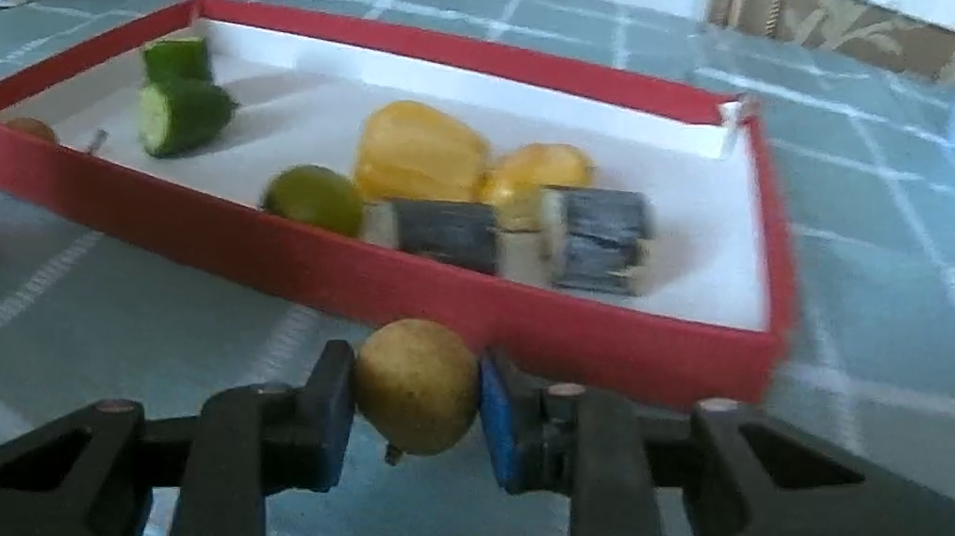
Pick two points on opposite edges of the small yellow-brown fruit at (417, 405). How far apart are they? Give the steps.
Actual span ≈ 2.6 cm
Opposite edges: (417, 318), (417, 456)
Span in the image = 456 - 318 = 138 px
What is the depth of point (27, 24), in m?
0.437
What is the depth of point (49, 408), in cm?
16.5
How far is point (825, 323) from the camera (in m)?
0.231
